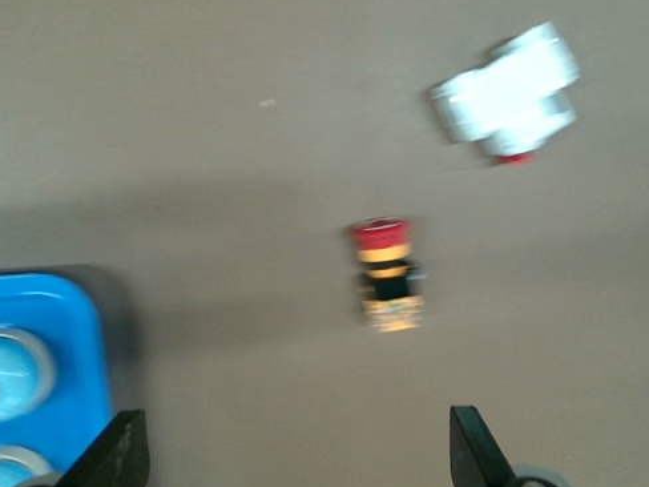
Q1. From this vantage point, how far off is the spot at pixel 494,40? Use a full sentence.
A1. The range from the camera to the spot at pixel 494,40 is 36.2 cm.

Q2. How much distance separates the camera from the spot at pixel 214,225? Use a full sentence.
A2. The estimated depth of the spot at pixel 214,225 from the camera is 37.6 cm.

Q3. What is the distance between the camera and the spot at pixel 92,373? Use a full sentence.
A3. From the viewpoint of this photo, the spot at pixel 92,373 is 35.9 cm away.

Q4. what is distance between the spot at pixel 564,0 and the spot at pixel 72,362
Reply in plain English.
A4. Straight-line distance, the spot at pixel 564,0 to the spot at pixel 72,362: 44.7 cm.

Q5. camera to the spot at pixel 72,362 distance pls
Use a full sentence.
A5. The distance from the camera to the spot at pixel 72,362 is 38.6 cm.

